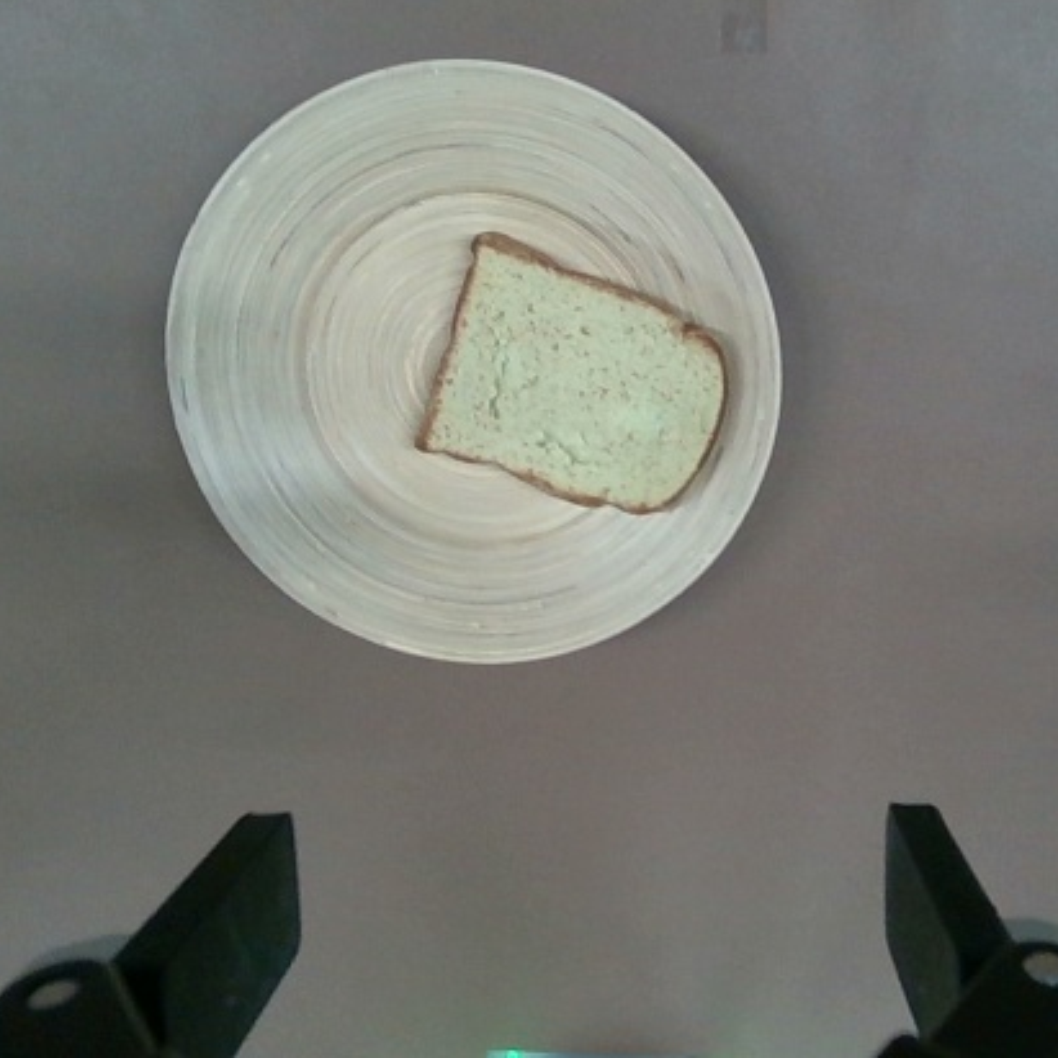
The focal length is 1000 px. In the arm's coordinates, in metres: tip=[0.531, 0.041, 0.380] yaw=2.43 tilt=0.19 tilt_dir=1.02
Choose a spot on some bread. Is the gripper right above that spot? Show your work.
Bread: at (575, 387)
Where the gripper would land: (616, 387)
Gap right in the picture: about -0.020 m
Gap up in the picture: about 0.000 m
Picture right, in the arm's axes = (cos(yaw), sin(yaw)) = (cos(2.43), sin(2.43)) = (-0.757, 0.653)
Picture up, in the arm's axes = (-sin(yaw), cos(yaw)) = (-0.653, -0.757)
Move = gap right * picture right + gap up * picture up = -0.020 * (-0.757, 0.653) + 0.000 * (-0.653, -0.757) = (0.015, -0.013) m
New position = tip + move = (0.531, 0.041) + (0.015, -0.013) = (0.546, 0.028) m
Length of the move = sqrt(0.015^2 + (-0.013)^2) = 0.01985 m
Lined up (within 0.02 m)? 0.01985 < 0.02, so yes
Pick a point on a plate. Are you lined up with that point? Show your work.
Plate: at (323, 266)
Where the gripper would land: (616, 387)
Gap right in the picture: about -0.145 m
Gap up in the picture: about 0.061 m
Picture right, in the arm's axes = (cos(yaw), sin(yaw)) = (cos(2.43), sin(2.43)) = (-0.757, 0.653)
Picture up, in the arm's axes = (-sin(yaw), cos(yaw)) = (-0.653, -0.757)
Move = gap right * picture right + gap up * picture up = -0.145 * (-0.757, 0.653) + 0.061 * (-0.653, -0.757) = (0.070, -0.141) m
New position = tip + move = (0.531, 0.041) + (0.070, -0.141) = (0.601, -0.100) m
Length of the move = sqrt(0.070^2 + (-0.141)^2) = 0.157 m
Lined up (within 0.02 m)? 0.157 >= 0.02, so no
